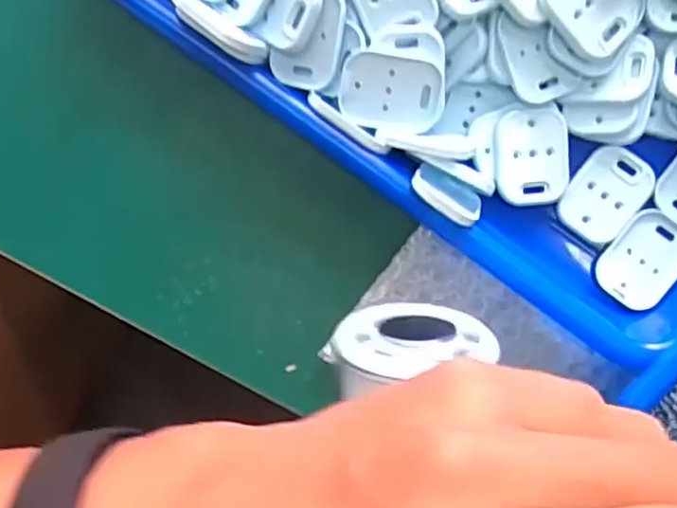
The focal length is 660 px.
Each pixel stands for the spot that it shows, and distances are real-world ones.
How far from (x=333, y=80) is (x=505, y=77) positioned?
0.069 m

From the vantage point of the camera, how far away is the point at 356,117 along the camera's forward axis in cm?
26.6

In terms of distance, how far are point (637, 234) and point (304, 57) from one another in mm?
158

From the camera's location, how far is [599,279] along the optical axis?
0.919ft

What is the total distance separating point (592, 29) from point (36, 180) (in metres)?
0.267

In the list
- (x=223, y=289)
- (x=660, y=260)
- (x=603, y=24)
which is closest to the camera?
(x=603, y=24)

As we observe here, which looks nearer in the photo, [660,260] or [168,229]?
[660,260]

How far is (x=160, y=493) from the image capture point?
0.187 metres

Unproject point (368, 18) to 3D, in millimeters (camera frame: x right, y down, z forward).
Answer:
(12, -91, 256)

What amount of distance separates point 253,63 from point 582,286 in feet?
0.548

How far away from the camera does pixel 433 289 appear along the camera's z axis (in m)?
0.290

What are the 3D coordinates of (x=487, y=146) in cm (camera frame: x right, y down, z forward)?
(6.3, -4.5, 27.7)

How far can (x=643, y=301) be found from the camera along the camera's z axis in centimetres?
27.7

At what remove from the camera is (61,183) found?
0.332 m

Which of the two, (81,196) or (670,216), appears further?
(81,196)

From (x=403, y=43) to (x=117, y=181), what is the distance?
0.158 meters

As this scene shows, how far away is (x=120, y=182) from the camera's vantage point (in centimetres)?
32.5

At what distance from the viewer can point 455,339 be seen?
0.236m

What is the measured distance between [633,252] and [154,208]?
0.719ft

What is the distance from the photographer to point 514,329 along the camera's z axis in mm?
289

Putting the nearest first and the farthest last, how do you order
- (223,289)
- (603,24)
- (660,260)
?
(603,24) < (660,260) < (223,289)

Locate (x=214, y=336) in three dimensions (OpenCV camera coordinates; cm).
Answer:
(-5.8, 3.9, 30.9)

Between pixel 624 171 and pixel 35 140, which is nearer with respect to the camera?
pixel 624 171
